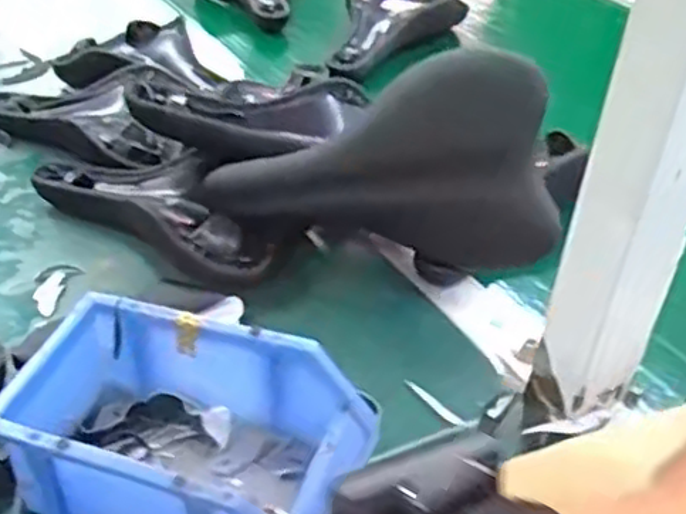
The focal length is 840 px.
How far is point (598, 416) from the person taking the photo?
1.716 feet

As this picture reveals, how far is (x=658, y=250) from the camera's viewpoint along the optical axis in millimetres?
462

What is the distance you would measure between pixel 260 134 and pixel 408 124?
17.4 centimetres

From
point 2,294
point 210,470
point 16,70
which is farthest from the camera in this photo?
point 16,70

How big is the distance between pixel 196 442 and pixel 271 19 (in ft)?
2.267

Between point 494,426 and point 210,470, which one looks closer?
point 210,470

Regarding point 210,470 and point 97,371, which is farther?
point 97,371

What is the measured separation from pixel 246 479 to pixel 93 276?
0.754ft

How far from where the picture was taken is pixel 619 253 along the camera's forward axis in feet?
1.493

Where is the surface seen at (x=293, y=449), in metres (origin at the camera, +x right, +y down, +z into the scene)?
(-0.031, 0.112, 0.484)

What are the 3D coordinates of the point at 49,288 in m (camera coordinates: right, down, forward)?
(-0.222, 0.023, 0.608)

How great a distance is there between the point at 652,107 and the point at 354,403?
201 mm

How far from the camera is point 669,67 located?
1.338 feet

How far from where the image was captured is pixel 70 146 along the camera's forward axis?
2.625 ft

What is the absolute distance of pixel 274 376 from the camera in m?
0.466

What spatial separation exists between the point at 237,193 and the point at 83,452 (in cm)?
26.6

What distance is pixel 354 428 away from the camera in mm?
458

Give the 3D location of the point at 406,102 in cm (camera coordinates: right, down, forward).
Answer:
(3.5, -9.5, 55.5)

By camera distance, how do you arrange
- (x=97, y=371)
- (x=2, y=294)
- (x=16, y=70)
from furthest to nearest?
(x=16, y=70), (x=2, y=294), (x=97, y=371)

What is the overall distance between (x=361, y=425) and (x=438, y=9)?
2.102ft

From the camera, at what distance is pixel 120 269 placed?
2.039ft

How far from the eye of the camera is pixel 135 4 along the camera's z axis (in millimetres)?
1773
